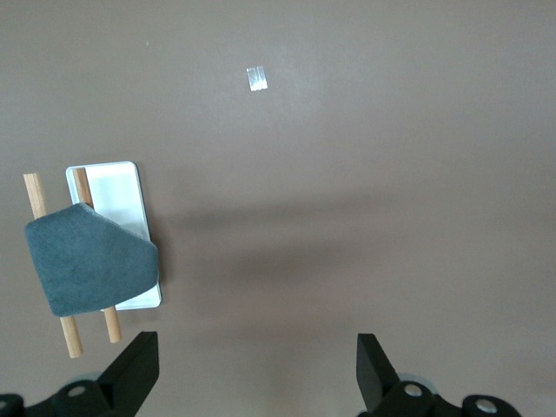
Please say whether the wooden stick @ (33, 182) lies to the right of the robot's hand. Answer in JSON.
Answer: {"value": false}
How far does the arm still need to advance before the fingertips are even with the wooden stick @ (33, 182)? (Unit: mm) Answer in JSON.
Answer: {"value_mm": 232}
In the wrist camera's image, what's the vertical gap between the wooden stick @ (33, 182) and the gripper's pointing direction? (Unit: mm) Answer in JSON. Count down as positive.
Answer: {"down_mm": -76}
